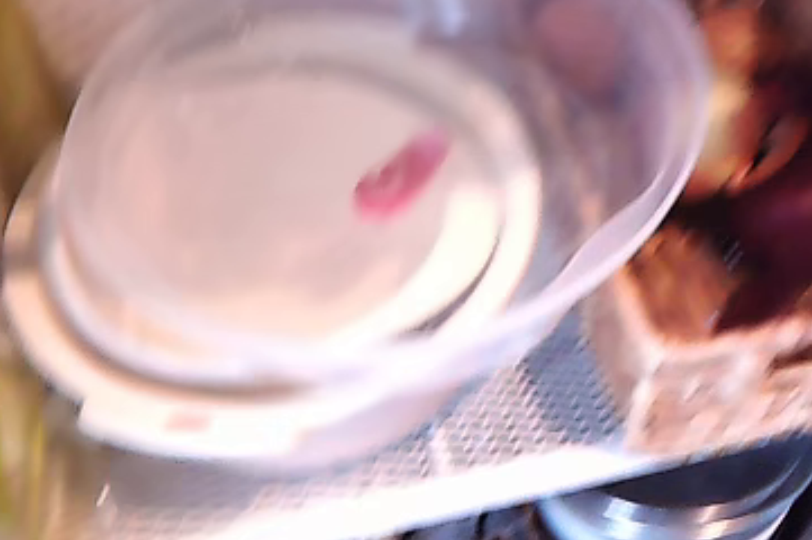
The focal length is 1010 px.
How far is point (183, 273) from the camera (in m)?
0.455
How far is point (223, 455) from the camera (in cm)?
40.8
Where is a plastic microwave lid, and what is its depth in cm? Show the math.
Location: (286, 185)
Opposite edges: (54, 185), (493, 176)
Size in the image = sqrt((493 - 54)^2 + (185 - 176)^2) = 439 px
Actual size: about 20.2 cm
Distance = focal length * actual size / size in the image = 1010 * 20.2 / 439 = 46.5 cm
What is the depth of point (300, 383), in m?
0.422
